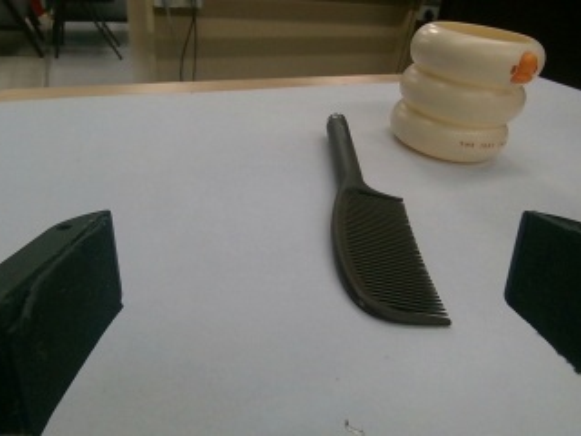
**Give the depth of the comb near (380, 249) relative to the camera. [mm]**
231

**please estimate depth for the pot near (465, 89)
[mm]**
316

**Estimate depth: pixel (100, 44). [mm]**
3046

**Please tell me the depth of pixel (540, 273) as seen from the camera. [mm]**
92

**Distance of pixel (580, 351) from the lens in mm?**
82

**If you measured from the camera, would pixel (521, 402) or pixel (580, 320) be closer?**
pixel (580, 320)

